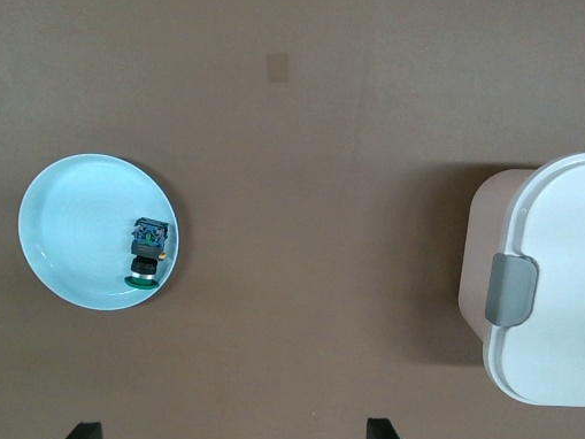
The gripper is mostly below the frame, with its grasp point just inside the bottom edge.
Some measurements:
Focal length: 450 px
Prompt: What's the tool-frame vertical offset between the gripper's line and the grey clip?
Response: Up: 1.3 cm.

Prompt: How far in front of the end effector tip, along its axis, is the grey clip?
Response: 22.5 cm.

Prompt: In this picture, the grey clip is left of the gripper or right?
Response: Right.

